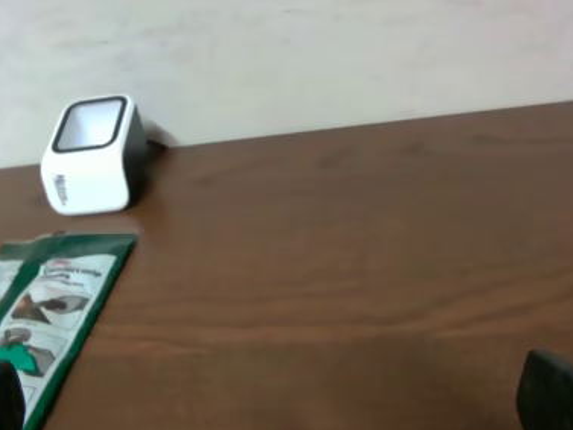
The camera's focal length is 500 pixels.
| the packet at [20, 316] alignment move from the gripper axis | 178 mm to the left; 142 mm down. |
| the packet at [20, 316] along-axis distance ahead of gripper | 225 mm. |
